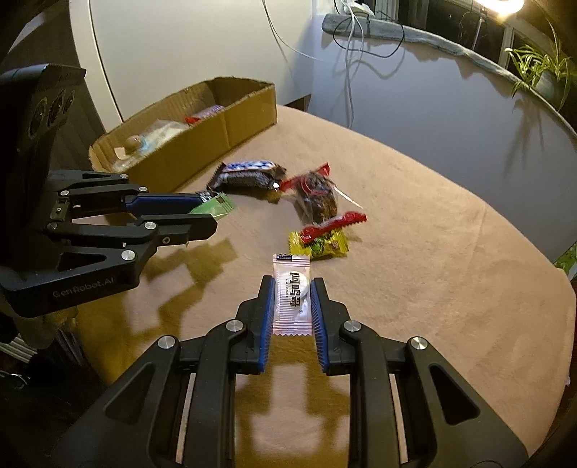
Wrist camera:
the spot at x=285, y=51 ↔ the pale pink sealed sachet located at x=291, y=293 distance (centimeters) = 66.2
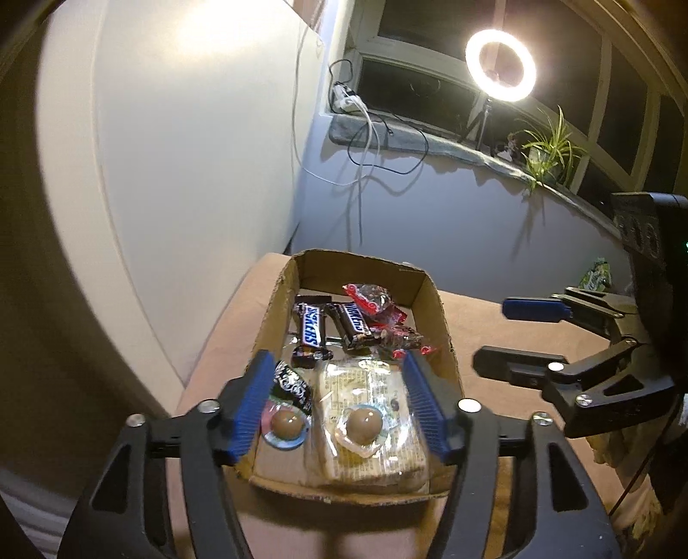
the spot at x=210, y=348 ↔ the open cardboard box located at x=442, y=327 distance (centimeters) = 24.0
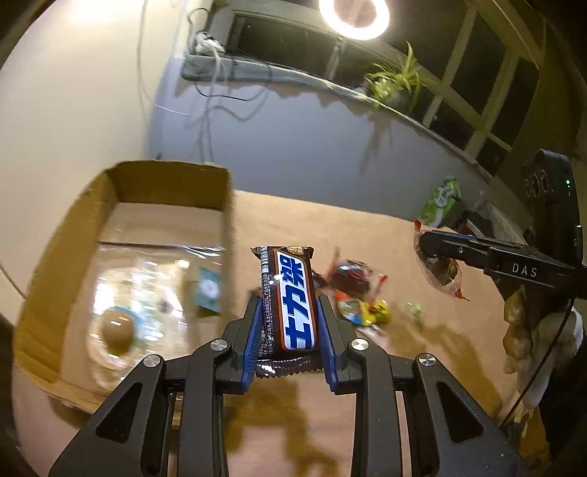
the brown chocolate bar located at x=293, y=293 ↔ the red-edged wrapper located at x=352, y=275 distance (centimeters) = 13.9
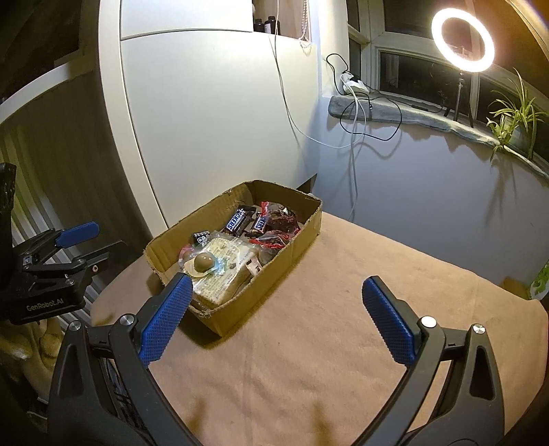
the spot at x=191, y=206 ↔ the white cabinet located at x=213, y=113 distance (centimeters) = 19.5
